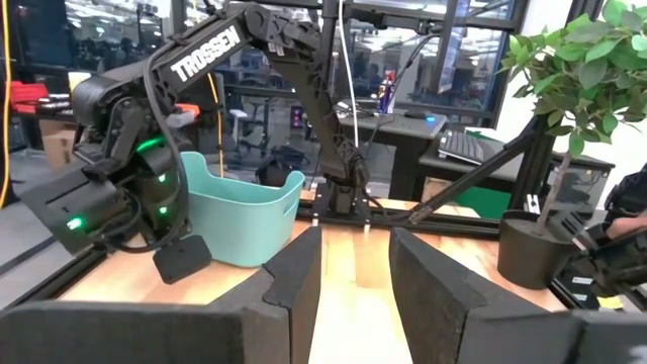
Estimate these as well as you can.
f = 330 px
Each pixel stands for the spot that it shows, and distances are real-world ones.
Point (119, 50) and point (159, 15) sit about 1.7 ft from each other.
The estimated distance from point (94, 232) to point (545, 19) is 11.3 ft.
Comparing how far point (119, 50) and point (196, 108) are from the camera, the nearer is point (196, 108).
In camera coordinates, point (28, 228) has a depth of 6.7 ft.
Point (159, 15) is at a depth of 10.1 ft.
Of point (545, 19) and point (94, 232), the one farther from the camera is point (545, 19).
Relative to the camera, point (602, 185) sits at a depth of 9.4 ft.
